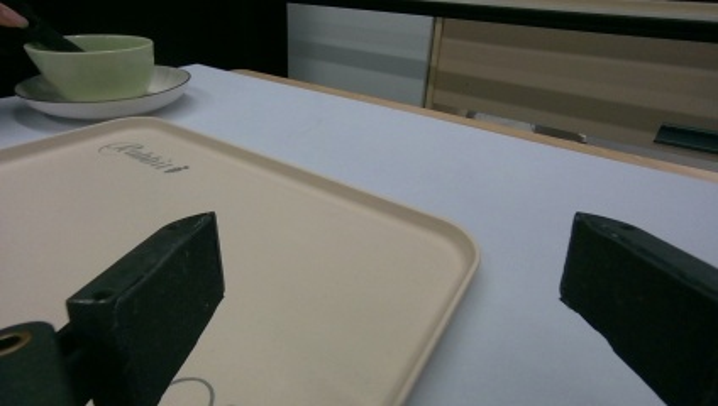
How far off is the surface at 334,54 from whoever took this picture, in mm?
1618
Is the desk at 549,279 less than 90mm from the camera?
no
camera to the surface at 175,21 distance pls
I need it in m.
1.17
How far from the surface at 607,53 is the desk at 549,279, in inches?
48
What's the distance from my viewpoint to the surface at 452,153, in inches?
14
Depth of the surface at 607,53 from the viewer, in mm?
1124
